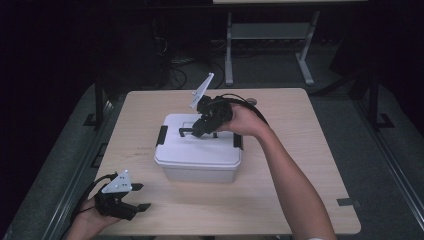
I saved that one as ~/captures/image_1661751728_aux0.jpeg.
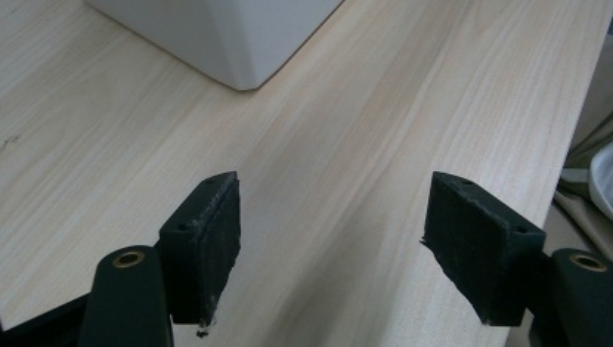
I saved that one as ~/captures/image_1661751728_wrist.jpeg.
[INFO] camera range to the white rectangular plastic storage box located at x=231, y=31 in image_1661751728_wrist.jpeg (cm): 13.6
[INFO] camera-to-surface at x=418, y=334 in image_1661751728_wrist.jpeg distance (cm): 13.8
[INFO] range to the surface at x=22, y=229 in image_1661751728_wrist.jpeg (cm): 15.6
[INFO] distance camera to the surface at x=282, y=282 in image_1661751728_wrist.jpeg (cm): 14.6
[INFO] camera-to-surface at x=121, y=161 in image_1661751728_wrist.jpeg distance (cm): 16.9
